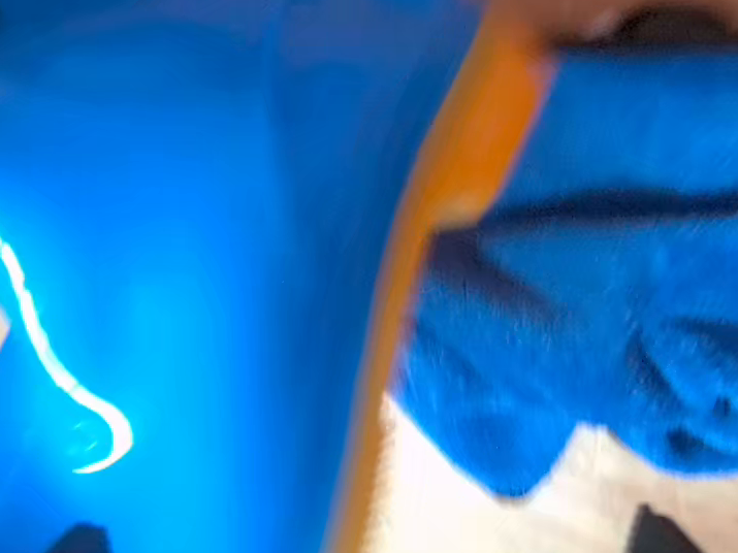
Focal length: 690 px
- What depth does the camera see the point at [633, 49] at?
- 23.7 centimetres
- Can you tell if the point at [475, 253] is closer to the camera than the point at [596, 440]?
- yep
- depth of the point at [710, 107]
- 22.4 centimetres
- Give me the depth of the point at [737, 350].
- 23.0 centimetres
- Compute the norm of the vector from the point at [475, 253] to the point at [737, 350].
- 8.9 centimetres
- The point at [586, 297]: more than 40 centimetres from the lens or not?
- nope
